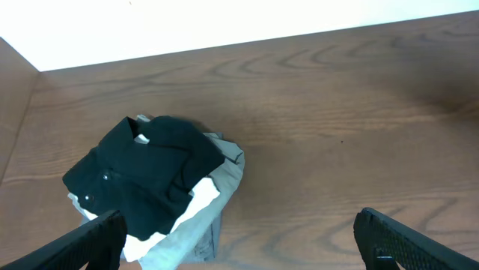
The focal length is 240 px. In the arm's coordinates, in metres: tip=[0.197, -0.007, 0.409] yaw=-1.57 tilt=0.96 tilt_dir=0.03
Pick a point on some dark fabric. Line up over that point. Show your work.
Dark fabric: pixel (133, 177)
Spot straight below the gripper: (248, 258)
Gap right in the image ≈ -0.188 m
Gap up in the image ≈ 0.113 m
Image right, in the arm's axes = (cos(yaw), sin(yaw)) = (cos(-1.57), sin(-1.57)) = (0.001, -1.000)
Image up, in the arm's axes = (-sin(yaw), cos(yaw)) = (1.000, 0.001)
Move = gap right * image right + gap up * image up = -0.188 * (0.001, -1.000) + 0.113 * (1.000, 0.001) = (0.113, 0.188) m
Goal = tip + move = (0.197, -0.007) + (0.113, 0.188) = (0.310, 0.181) m
Distance to move = sqrt(0.113^2 + 0.188^2) = 0.219 m
Lined up already (within 0.02 m)? 0.219 >= 0.02, so no
